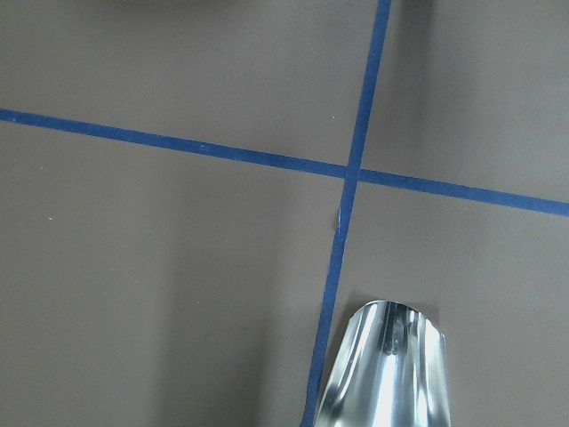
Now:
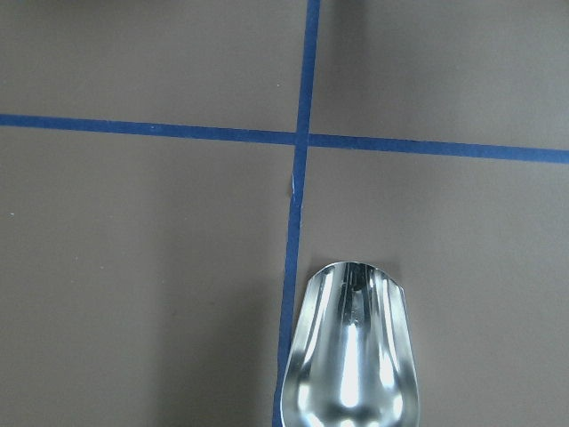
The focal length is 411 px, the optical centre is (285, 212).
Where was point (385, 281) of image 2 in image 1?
[424, 324]
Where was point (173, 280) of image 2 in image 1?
[208, 302]
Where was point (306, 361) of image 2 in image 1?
[340, 397]
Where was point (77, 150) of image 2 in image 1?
[122, 162]
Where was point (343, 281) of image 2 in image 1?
[383, 319]
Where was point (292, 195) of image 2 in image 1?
[337, 228]
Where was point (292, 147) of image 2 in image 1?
[342, 180]
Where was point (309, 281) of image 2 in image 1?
[351, 317]
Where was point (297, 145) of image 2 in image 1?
[347, 179]
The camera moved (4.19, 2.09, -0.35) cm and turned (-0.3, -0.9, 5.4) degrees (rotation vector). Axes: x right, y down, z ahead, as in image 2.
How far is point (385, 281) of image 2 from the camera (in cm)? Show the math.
Match in image 1: (424, 324)
Lens distortion: small
Without the rotation = (424, 324) rotated by (0.3, 0.9, -5.4) degrees = (441, 308)
Shift in x = 441 - 385 = 56 px
Pixels from centre = 441 - 285 = 156 px
Depth = (focal length * move right - pixels from centre * move ahead) / shift = (411 * 4.19 - 156 * (-0.35)) / 56 = (1722.09 - (-54.6)) / 56 = 1776.69 / 56 = 31.7 cm
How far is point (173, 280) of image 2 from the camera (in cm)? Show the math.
Match in image 1: (208, 302)
Lens distortion: small
Without the rotation = (208, 302) rotated by (0.3, 0.9, -5.4) degrees = (223, 306)
Shift in x = 223 - 173 = 50 px
Pixels from centre = 223 - 285 = -62 px
Depth = (focal length * move right - pixels from centre * move ahead) / shift = (411 * 4.19 - (-62) * (-0.35)) / 50 = (1722.09 - 21.7) / 50 = 1700.39 / 50 = 34.0 cm
